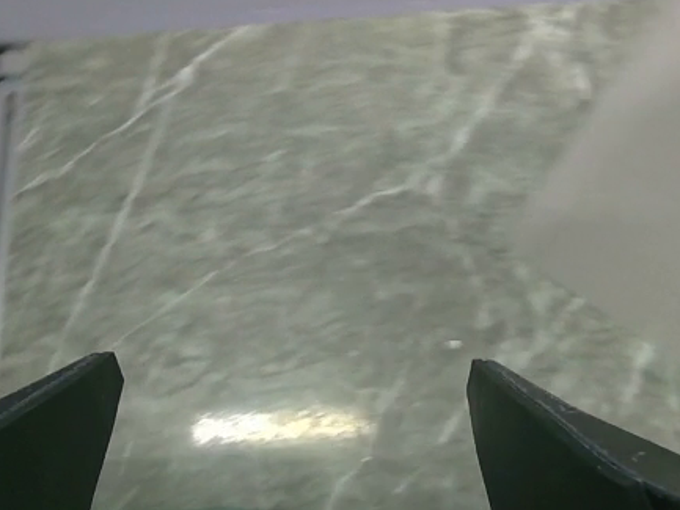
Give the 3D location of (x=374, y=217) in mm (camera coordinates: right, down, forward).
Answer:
(25, -27, 454)

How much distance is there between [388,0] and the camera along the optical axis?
1.649 ft

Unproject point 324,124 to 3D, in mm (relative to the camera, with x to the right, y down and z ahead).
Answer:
(-12, -99, 480)

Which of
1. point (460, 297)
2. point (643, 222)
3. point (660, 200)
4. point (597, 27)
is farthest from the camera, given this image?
point (597, 27)

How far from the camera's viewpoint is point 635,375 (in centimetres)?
41.3

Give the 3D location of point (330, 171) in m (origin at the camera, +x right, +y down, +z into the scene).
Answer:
(-0.007, -0.062, 0.467)

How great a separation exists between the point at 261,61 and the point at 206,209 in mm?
132

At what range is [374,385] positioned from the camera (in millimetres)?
415

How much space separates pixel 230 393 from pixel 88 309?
0.400 ft

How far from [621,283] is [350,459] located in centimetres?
20.4

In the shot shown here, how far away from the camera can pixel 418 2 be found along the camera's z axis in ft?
1.654

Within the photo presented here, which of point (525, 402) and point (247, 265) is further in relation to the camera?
point (247, 265)

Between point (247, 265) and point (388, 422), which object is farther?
point (247, 265)

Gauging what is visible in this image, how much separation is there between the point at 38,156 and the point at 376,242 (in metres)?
0.273

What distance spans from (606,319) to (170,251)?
1.026ft

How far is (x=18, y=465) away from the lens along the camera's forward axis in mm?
95

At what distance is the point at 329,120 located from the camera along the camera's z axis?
18.96 inches

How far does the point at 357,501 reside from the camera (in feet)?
1.280

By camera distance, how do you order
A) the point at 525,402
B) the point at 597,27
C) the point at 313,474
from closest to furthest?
the point at 525,402 < the point at 313,474 < the point at 597,27

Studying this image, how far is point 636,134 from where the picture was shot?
0.900ft

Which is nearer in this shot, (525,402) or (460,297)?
(525,402)

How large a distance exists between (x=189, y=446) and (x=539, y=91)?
368 mm

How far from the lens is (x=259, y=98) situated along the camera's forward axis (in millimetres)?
489
